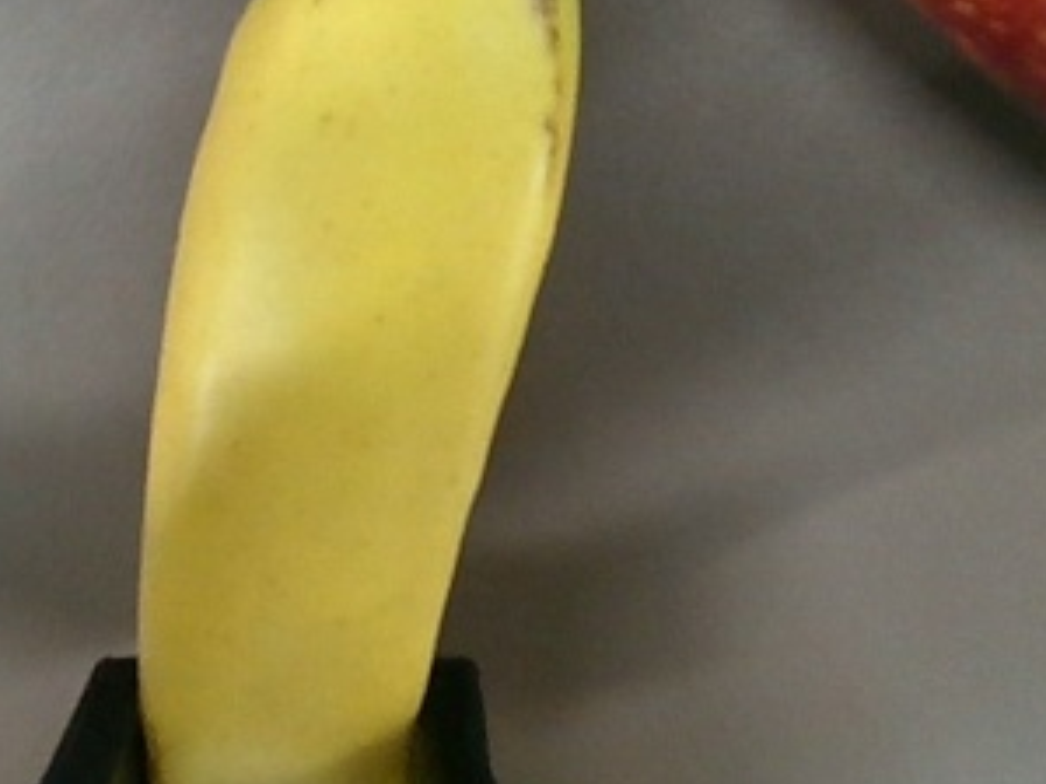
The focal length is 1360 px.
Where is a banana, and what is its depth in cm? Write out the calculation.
Pixel: (372, 208)
Edge pixels: (159, 386), (489, 451)
Apparent size = sqrt((489 - 159)^2 + (451 - 386)^2) = 336 px
Physical size ≈ 3.2 cm
Depth = focal length * physical size / apparent size = 1360 * 3.2 / 336 = 13.0 cm
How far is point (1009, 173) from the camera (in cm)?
16.9
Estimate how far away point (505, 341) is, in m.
0.126
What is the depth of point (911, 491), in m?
0.184
